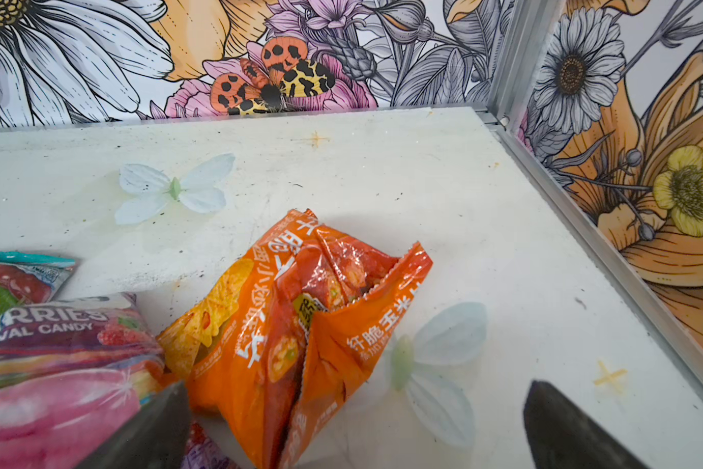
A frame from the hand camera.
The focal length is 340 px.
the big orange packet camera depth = 135 millimeters
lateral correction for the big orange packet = left
